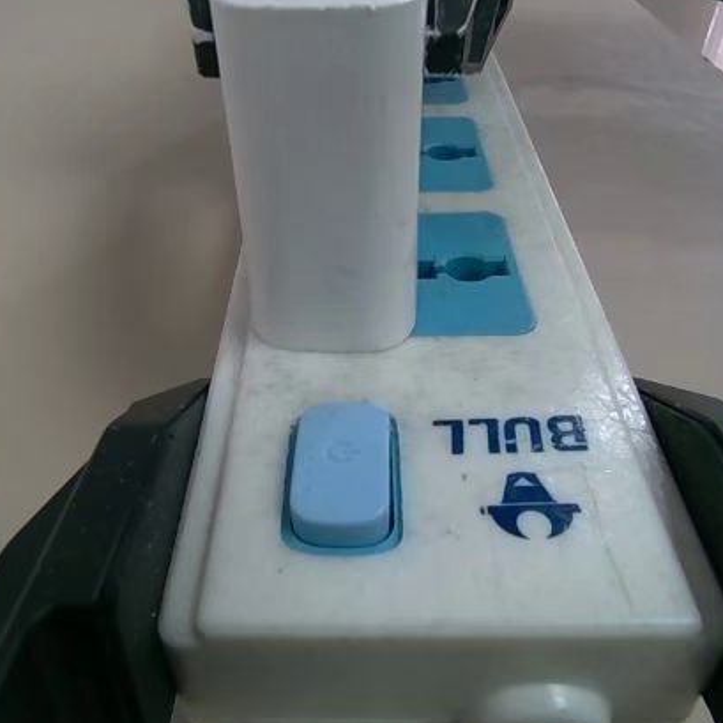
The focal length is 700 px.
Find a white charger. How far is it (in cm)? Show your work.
Position in the image: (317, 138)
Opposite edges: (230, 138), (419, 138)
Apparent size = 419 - 230 = 189 px
Real size: about 2.1 cm
Distance from the camera = focal length * real size / apparent size = 700 * 2.1 / 189 = 7.8 cm
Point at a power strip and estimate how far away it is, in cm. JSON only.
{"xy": [488, 509], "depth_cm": 7.5}
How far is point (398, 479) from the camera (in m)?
0.077
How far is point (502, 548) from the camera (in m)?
0.071
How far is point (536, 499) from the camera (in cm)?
7.6
